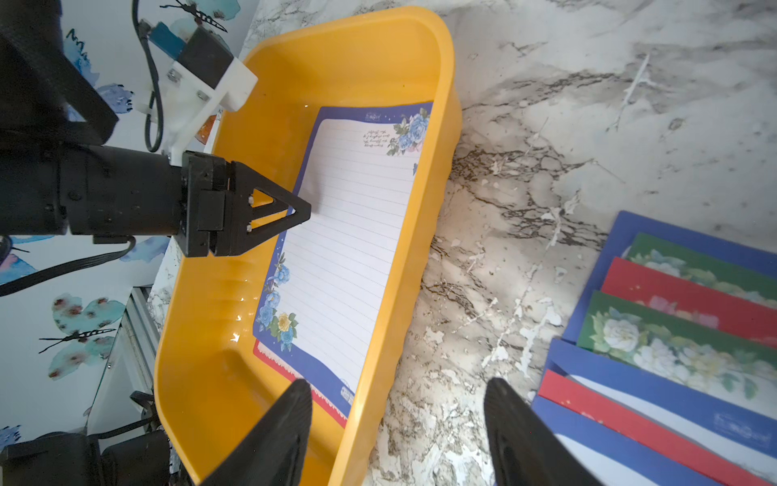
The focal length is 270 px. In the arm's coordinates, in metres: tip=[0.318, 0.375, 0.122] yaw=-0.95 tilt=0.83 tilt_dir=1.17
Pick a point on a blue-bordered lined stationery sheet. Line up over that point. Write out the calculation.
Blue-bordered lined stationery sheet: at (333, 257)
Where the gripper would land: (472, 352)
Offset right in the image ~ -0.123 m
Offset up in the image ~ 0.071 m
Image right, in the arm's axes = (cos(yaw), sin(yaw)) = (cos(-0.95), sin(-0.95)) = (0.582, -0.813)
Image up, in the arm's axes = (-sin(yaw), cos(yaw)) = (0.813, 0.582)
Move = offset right * image right + offset up * image up = -0.123 * (0.582, -0.813) + 0.071 * (0.813, 0.582) = (-0.014, 0.141) m
Target = tip + move = (0.318, 0.375) + (-0.014, 0.141) = (0.304, 0.516) m
Distance to move = sqrt((-0.014)**2 + 0.141**2) = 0.142 m
Lined up before the move (within 0.02 m)? 0.142 >= 0.02, so no
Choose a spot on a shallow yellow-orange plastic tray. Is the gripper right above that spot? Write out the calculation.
Shallow yellow-orange plastic tray: at (373, 59)
Where the gripper would land: (472, 352)
Offset right in the image ~ -0.052 m
Offset up in the image ~ 0.207 m
Image right, in the arm's axes = (cos(yaw), sin(yaw)) = (cos(-0.95), sin(-0.95)) = (0.582, -0.813)
Image up, in the arm's axes = (-sin(yaw), cos(yaw)) = (0.813, 0.582)
Move = offset right * image right + offset up * image up = -0.052 * (0.582, -0.813) + 0.207 * (0.813, 0.582) = (0.138, 0.163) m
Target = tip + move = (0.318, 0.375) + (0.138, 0.163) = (0.456, 0.538) m
Distance to move = sqrt(0.138**2 + 0.163**2) = 0.214 m
Lined up (within 0.02 m)? 0.214 >= 0.02, so no
